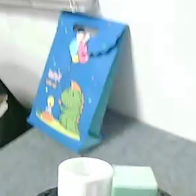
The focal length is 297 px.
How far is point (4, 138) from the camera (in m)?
0.795
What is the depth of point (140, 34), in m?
0.556
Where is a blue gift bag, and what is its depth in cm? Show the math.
Pixel: (78, 80)
Endpoints: (60, 142), (93, 16)
Size in the image = √((93 - 60)² + (142 - 16)²) = 130 px
Real size ≈ 27.0 cm
Depth = focal length · real size / size in the image = 297 · 27.0 / 130 = 61.7 cm
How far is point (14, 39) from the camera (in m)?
0.929
